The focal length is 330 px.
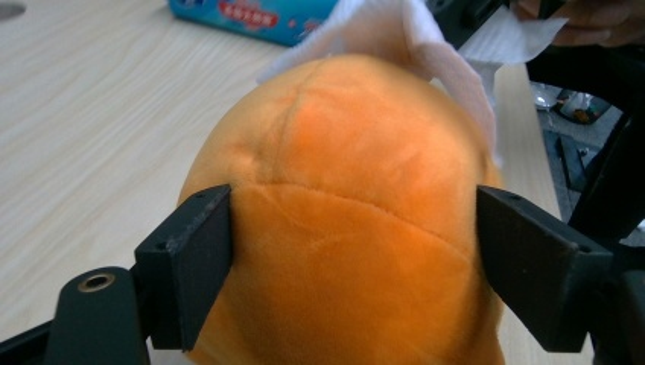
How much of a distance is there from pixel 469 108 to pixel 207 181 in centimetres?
8.3

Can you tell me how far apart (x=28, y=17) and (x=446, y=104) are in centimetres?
40.9

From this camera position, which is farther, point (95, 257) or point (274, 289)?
point (95, 257)

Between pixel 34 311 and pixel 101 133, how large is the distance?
0.121 metres

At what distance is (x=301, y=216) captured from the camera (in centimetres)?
8.2

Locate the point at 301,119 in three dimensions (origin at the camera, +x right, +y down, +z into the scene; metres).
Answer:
(-0.005, -0.017, 0.087)

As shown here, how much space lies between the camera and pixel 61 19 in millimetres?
320

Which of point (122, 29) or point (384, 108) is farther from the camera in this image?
point (122, 29)

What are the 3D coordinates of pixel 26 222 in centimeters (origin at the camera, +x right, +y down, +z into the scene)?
(-15.9, 2.1, 17.6)

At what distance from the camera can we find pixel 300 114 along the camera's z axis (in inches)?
3.46

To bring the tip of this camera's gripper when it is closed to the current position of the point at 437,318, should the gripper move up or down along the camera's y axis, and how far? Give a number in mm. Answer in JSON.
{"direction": "down", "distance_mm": 25}

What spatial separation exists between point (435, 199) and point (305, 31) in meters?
0.266

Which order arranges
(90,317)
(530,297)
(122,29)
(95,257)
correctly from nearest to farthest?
(90,317), (530,297), (95,257), (122,29)

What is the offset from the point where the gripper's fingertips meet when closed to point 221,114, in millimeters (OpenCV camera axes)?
(-85, -58, 134)

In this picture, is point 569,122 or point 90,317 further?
point 569,122

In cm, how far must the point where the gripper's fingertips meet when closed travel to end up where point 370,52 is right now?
5.9

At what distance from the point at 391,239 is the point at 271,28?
28.7 centimetres

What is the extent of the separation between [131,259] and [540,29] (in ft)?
0.708

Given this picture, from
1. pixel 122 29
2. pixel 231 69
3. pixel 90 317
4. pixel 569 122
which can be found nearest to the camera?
pixel 90 317

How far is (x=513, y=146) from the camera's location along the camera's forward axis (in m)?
0.256

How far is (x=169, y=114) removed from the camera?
24.3 centimetres

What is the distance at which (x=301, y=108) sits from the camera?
0.089 metres

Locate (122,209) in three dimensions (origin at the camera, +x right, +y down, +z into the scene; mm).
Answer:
(-114, 15, 187)

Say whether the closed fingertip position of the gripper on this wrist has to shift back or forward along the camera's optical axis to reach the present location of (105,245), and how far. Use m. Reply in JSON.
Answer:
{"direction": "forward", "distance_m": 0.058}

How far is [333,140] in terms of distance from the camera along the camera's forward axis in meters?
0.085

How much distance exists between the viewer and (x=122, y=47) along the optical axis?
29.6 centimetres

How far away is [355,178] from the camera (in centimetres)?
8.2
